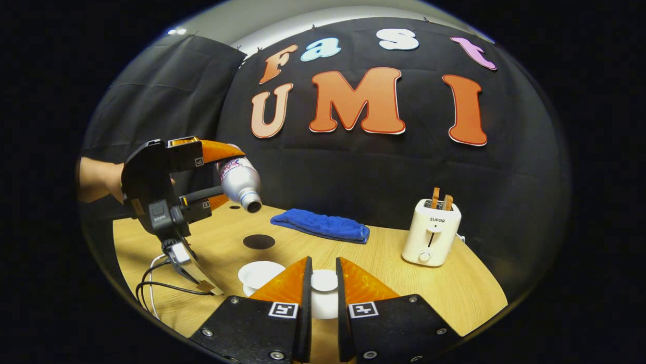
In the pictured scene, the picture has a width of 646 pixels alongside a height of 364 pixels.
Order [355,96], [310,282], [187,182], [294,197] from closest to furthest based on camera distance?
[310,282] → [355,96] → [294,197] → [187,182]

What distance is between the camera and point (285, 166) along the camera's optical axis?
0.685 metres

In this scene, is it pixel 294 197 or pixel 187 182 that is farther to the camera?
pixel 187 182

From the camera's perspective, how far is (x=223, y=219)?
0.555m

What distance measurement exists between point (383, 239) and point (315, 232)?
0.212 m

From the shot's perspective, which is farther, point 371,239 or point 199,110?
point 199,110

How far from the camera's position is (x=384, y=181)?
1.655ft

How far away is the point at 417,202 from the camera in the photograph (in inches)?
18.08

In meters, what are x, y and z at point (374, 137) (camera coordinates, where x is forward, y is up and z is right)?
(0.496, 0.162, 0.165)

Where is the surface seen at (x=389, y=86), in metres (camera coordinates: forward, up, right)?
(0.437, 0.362, 0.221)

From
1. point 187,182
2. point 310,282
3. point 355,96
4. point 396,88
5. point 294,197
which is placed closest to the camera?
point 310,282

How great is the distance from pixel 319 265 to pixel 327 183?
348mm

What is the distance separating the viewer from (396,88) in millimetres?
424

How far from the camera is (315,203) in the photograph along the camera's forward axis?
2.109 ft

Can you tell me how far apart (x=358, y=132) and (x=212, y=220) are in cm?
65.8

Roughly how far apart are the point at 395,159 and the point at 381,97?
0.237m

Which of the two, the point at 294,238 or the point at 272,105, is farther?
the point at 272,105

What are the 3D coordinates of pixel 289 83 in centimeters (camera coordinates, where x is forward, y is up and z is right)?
(65.7, 53.7, -16.0)

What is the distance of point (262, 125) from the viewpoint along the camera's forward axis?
0.739 m

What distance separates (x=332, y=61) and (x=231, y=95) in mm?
803

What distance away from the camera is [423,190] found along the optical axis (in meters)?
0.442

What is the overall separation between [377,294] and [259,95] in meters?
1.004

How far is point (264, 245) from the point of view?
0.403 meters
